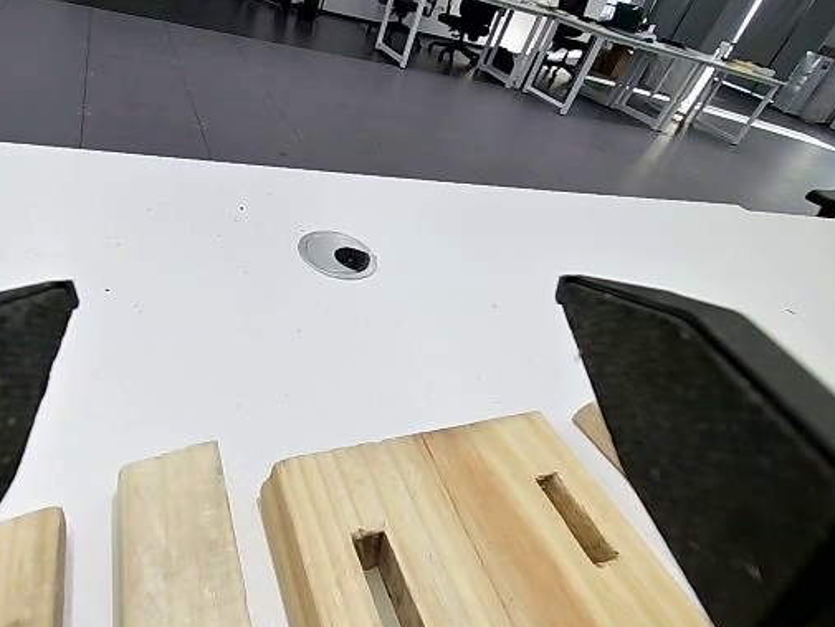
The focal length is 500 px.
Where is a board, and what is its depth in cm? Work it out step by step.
Position in the image: (181, 593)
Edge pixels: (119, 550), (235, 550)
Apparent size = 235 - 119 = 116 px
Real size ~ 3.5 cm
Depth = focal length * real size / apparent size = 500 * 3.5 / 116 = 15.1 cm
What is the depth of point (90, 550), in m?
0.17
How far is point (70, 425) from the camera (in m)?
0.21
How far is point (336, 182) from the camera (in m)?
0.48
